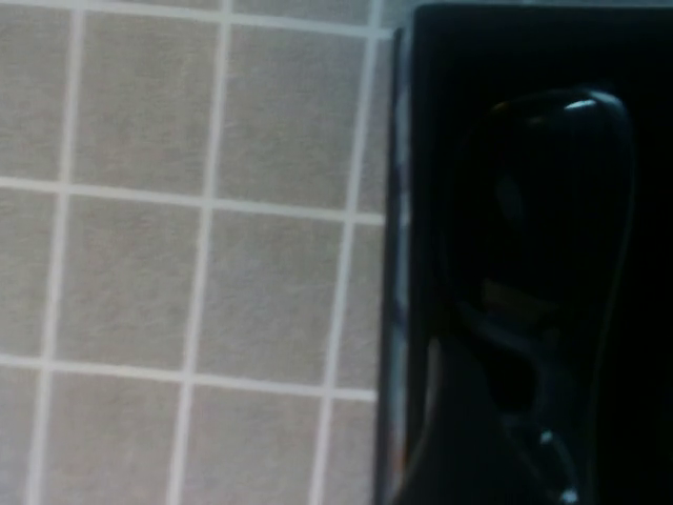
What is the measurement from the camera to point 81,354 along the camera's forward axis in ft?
0.63

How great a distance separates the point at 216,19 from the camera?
0.612 ft

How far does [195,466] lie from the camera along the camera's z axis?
193mm

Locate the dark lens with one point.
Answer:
(557, 188)

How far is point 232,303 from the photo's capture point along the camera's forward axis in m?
0.19

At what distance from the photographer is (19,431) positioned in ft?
0.64

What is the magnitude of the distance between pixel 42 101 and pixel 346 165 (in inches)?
3.61

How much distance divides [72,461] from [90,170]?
8.7 centimetres

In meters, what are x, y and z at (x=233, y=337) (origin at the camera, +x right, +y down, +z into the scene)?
(-0.030, 0.021, 0.191)

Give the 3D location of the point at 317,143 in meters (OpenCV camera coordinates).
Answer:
(-0.005, -0.036, 0.187)

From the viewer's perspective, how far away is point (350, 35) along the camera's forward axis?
0.18 meters

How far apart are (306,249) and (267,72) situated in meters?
0.05

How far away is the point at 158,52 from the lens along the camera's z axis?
188 millimetres

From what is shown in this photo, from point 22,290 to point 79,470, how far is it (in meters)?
0.06

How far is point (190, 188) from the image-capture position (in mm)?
189
